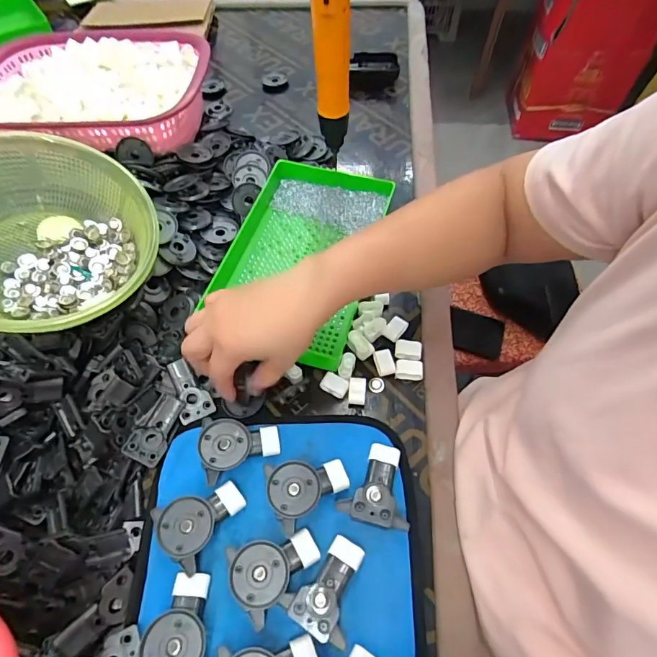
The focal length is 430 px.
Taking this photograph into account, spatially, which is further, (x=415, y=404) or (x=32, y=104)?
(x=32, y=104)

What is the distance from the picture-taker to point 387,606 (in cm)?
31.2

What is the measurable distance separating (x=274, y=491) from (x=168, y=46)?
1.993 ft

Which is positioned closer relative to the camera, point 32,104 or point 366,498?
point 366,498

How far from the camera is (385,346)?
17.24 inches

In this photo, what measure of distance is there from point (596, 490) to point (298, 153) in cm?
50.8

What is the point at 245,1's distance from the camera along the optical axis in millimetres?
804

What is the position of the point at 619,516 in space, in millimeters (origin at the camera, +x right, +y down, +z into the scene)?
(147, 95, 218)

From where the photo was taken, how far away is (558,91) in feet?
4.79

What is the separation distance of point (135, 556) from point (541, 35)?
1730 millimetres

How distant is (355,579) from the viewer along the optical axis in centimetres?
32.4

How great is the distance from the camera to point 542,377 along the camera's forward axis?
29.3 cm

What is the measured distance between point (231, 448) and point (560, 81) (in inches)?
64.71

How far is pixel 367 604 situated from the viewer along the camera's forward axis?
1.032ft

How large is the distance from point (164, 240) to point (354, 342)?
23.3 cm

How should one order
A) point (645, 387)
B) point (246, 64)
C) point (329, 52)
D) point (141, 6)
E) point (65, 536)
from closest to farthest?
point (645, 387) → point (65, 536) → point (329, 52) → point (246, 64) → point (141, 6)

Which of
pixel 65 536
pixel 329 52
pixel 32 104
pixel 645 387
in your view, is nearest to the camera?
pixel 645 387

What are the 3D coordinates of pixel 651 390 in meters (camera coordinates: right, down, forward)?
(0.163, 0.031, 0.218)

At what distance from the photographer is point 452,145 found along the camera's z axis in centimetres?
167.1

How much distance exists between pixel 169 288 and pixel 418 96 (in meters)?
0.49

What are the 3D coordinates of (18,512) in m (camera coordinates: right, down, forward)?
(-0.253, 0.150, 0.352)

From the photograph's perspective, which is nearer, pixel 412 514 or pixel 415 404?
pixel 412 514

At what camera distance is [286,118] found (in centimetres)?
63.1
